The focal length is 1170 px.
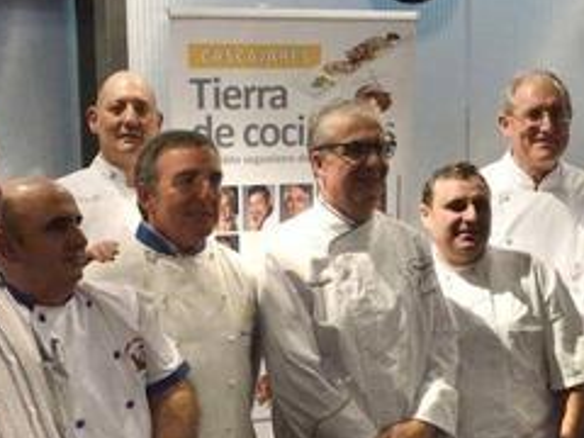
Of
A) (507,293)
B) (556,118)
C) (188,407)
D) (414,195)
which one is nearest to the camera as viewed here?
(188,407)

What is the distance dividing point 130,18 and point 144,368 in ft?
7.47

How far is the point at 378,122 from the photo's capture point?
286cm

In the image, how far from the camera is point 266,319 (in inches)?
109

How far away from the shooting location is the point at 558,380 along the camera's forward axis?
2964 mm

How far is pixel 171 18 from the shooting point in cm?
390

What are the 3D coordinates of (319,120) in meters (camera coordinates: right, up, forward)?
(0.07, 0.24, 2.88)

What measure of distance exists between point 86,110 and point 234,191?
765 millimetres

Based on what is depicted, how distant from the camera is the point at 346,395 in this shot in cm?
270

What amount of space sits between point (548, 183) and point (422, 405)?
3.89 ft

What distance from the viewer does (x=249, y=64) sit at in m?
4.04

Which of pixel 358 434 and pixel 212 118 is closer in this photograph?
pixel 358 434

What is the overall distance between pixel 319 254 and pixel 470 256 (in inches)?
17.0

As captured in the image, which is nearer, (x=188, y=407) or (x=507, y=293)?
(x=188, y=407)

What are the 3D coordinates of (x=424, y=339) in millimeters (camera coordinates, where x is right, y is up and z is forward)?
(321, -292, 2831)

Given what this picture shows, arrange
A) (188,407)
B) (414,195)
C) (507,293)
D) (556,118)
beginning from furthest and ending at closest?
1. (414,195)
2. (556,118)
3. (507,293)
4. (188,407)

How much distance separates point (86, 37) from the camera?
439 cm

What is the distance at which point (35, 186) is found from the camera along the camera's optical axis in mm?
2299

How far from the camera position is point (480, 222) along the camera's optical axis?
2969mm

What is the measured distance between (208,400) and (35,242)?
0.60 metres

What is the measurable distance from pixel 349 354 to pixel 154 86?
2055 mm

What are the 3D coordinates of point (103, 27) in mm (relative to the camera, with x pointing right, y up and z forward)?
(-688, 694, 4342)

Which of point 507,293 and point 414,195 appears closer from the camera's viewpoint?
point 507,293
